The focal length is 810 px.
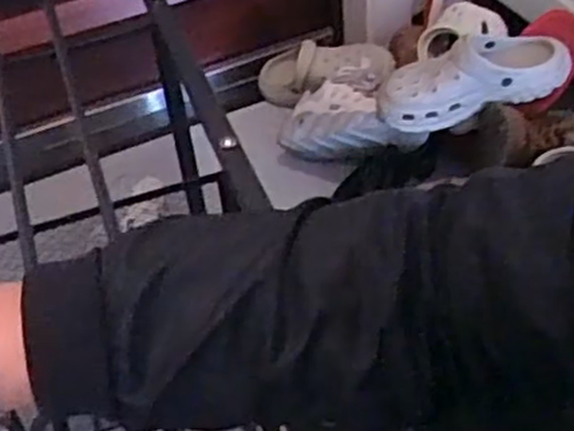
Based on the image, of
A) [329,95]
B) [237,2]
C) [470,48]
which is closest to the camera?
[470,48]

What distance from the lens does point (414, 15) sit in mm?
1527

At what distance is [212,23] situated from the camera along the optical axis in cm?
145.4

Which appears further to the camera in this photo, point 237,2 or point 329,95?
point 237,2

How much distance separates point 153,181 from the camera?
122.3 cm

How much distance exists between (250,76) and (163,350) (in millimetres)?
1234

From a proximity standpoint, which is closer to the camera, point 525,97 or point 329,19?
point 525,97

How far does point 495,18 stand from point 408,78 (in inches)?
9.87

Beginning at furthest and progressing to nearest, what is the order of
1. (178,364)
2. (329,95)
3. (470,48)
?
(329,95), (470,48), (178,364)

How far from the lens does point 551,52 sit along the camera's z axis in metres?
1.112

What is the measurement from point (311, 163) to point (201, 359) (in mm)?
1018

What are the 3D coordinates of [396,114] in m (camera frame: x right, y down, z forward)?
(0.150, -0.138, 1.117)

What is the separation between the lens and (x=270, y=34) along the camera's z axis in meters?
1.502

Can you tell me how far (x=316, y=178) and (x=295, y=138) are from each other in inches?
3.20

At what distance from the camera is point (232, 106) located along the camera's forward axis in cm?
152.9

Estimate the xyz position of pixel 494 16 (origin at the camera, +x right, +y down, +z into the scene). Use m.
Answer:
(0.328, -0.314, 1.288)

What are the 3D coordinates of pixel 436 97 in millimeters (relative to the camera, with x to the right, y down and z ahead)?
(202, -160, 1099)

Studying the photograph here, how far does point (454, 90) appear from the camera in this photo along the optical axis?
1096mm

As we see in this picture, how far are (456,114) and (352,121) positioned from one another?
0.151 metres

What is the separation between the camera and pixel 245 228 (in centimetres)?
37.1

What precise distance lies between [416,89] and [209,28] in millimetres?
493

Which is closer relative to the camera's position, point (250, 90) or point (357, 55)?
point (357, 55)

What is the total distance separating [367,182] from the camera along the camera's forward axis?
1.267 m
